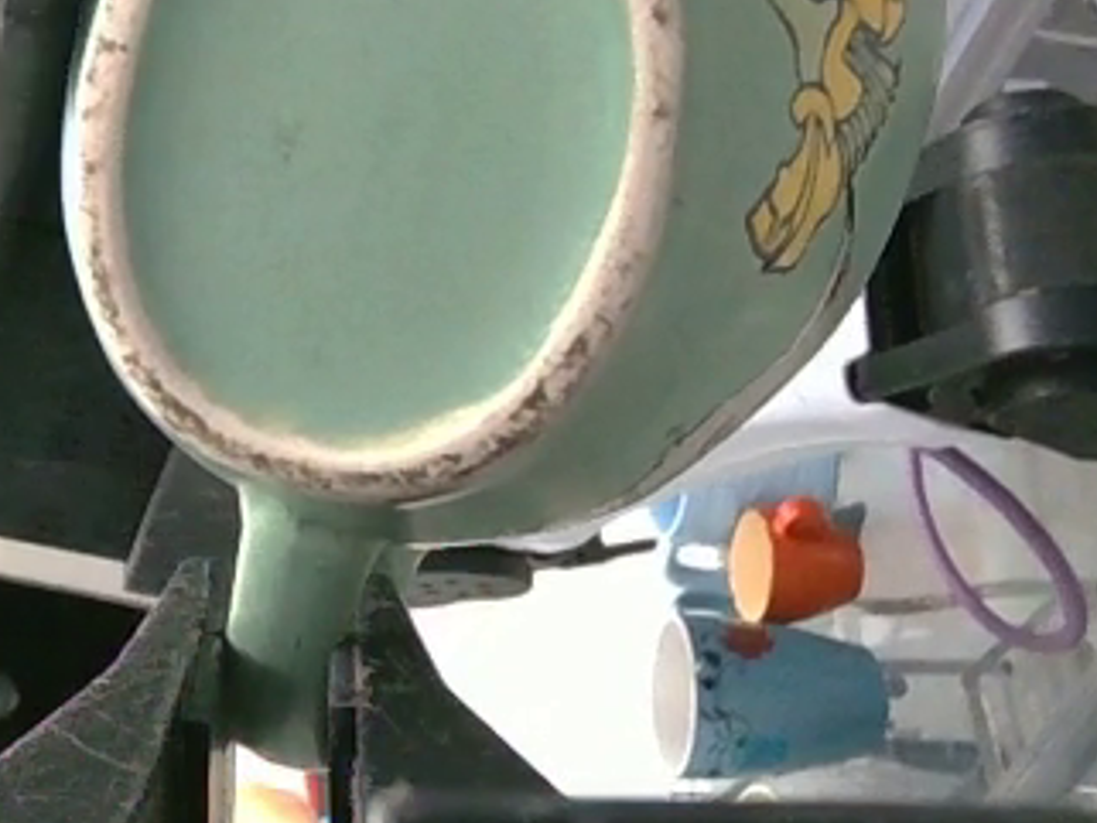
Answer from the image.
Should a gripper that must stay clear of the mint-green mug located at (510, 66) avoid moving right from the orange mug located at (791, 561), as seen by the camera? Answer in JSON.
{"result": "no"}
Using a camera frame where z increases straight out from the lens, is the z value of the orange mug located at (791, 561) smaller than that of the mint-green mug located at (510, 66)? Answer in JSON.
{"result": "no"}
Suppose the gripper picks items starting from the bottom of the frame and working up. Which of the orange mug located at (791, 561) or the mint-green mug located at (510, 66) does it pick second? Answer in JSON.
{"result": "the mint-green mug"}
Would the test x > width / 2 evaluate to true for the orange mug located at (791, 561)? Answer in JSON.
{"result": "yes"}
